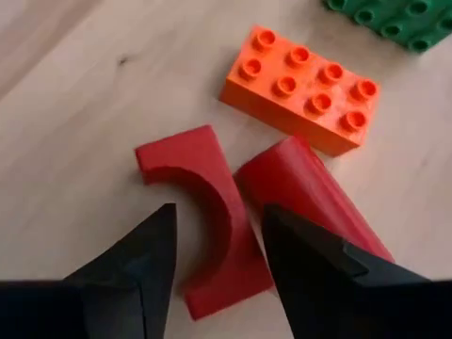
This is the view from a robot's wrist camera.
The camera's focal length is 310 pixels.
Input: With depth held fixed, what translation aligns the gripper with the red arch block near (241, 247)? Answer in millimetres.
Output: right: 8 and down: 5
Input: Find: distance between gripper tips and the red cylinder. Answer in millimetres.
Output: 36
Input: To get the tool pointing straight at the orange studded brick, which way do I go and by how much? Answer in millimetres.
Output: right: 37 and up: 42
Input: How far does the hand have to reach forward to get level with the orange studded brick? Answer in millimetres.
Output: 37
